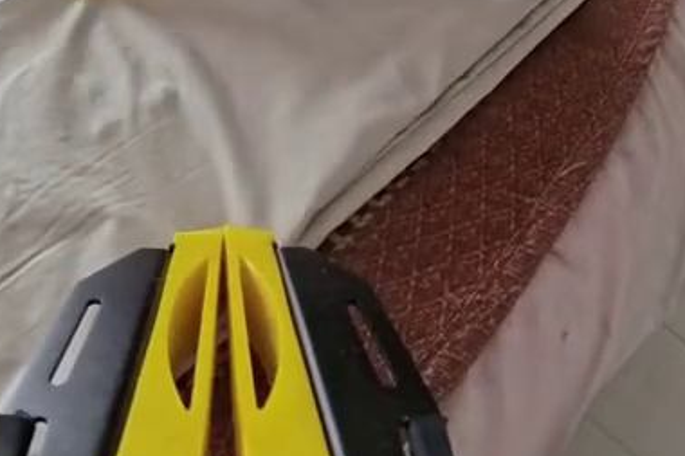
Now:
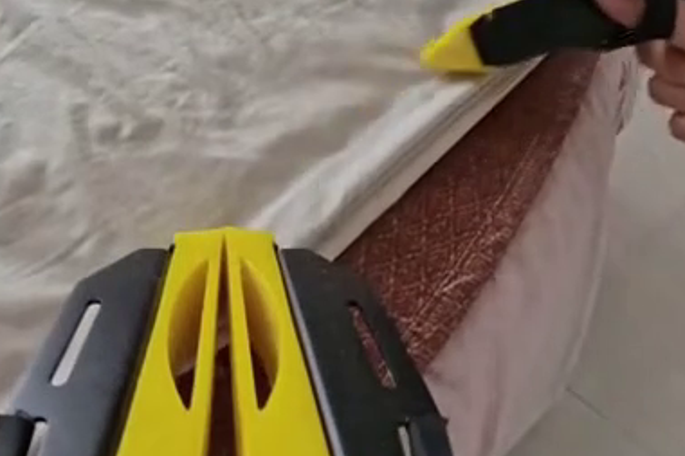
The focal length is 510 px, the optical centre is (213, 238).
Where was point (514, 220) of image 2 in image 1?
[601, 121]
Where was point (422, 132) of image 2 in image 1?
[511, 47]
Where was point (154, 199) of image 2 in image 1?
[279, 111]
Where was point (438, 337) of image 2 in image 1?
[539, 218]
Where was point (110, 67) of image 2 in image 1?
[227, 12]
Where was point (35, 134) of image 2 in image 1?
[168, 69]
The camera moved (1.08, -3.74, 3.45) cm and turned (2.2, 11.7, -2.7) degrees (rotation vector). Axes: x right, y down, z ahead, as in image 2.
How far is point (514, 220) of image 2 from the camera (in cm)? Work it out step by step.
Match in image 1: (601, 121)
Lens distortion: too large to triangulate
Estimated depth ≈ 24.3 cm
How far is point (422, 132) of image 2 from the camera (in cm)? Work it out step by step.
Match in image 1: (511, 47)
Lens distortion: too large to triangulate
Estimated depth ≈ 26.3 cm
